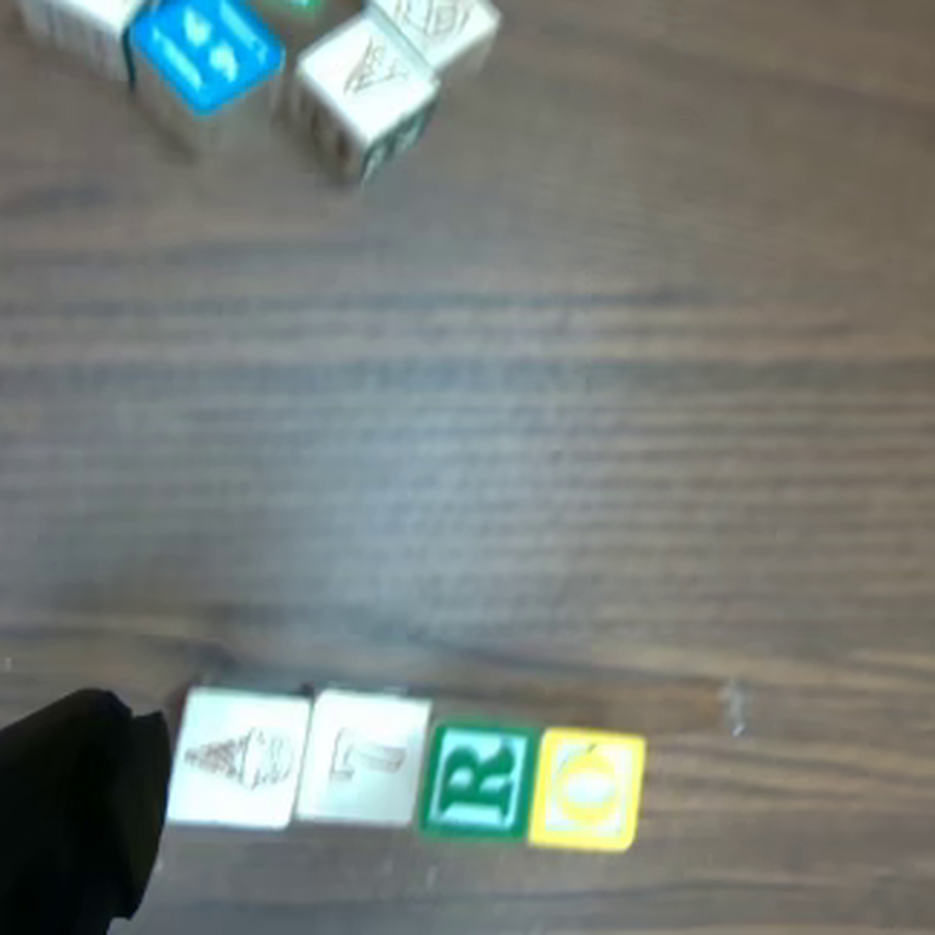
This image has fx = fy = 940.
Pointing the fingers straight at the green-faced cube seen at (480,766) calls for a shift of three centimetres left and twelve centimetres down.
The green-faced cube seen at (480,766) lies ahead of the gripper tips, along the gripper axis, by eleven centimetres.
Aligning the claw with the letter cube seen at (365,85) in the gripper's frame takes seven centimetres left and four centimetres up.
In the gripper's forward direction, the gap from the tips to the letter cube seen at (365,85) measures twenty-one centimetres.
